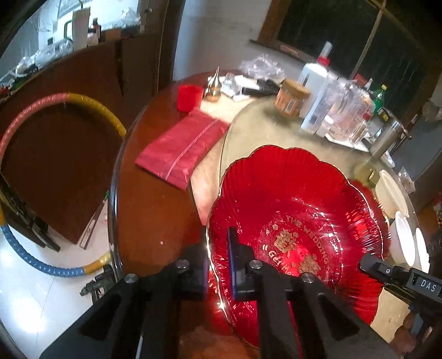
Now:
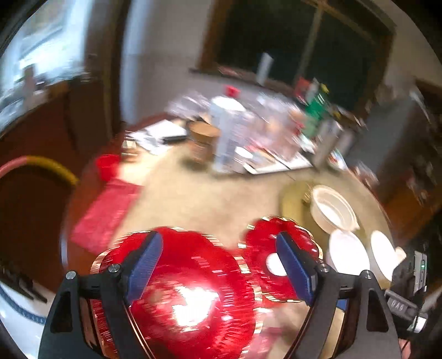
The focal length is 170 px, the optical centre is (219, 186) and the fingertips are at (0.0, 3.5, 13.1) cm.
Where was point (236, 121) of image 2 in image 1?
[331, 86]
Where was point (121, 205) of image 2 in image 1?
[208, 135]
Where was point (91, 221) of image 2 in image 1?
[169, 144]
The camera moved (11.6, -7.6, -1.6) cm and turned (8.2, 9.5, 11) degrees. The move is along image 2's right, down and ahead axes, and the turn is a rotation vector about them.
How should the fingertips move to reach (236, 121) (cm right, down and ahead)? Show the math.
Same point in image 1: (331, 86)
Lens distortion: too large to triangulate
Depth by eye ≈ 33.1 cm
Right of the camera ≈ 3.7 cm
Down from the camera ≈ -13.4 cm
From the fingertips = (right, down, depth) − fingertips = (3.7, -13.4, 33.1) − (0.0, 3.5, 13.1) = (3.7, -16.9, 20.0) cm
Is that point where the fingertips would close? no
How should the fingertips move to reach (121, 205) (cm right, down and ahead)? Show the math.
Same point in image 1: (208, 135)
Lens distortion: too large to triangulate
Depth by eye ≈ 29.3 cm
Right of the camera ≈ -19.0 cm
Down from the camera ≈ 3.7 cm
From the fingertips = (right, down, depth) − fingertips = (-19.0, 3.7, 29.3) − (0.0, 3.5, 13.1) = (-19.0, 0.2, 16.2) cm
Is that point where the fingertips would close? no
